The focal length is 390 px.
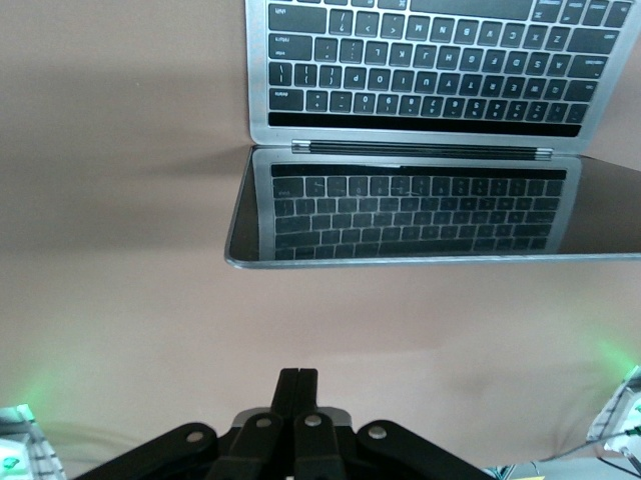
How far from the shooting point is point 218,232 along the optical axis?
362 millimetres

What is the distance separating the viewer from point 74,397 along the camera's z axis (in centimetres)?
46.2

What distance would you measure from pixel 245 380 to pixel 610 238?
16.06 inches

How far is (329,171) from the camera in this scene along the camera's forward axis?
286 millimetres

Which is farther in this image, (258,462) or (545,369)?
(545,369)

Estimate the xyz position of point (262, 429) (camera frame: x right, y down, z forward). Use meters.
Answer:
(-0.018, 0.054, 0.113)

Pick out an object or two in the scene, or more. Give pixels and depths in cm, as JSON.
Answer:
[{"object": "screen", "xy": [411, 215], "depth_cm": 23.1}]

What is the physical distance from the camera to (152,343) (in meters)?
0.428

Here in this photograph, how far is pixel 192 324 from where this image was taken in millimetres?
420

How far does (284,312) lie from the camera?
1.398 feet

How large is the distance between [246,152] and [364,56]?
11.9 centimetres

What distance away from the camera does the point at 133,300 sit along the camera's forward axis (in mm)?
393

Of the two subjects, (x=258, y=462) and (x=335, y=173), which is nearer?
(x=258, y=462)

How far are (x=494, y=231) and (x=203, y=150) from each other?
230mm

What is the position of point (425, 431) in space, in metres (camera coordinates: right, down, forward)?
(0.157, 0.289, 0.595)

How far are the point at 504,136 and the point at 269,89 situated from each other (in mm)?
206

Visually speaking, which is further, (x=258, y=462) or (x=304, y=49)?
(x=304, y=49)

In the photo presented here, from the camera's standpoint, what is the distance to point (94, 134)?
301mm
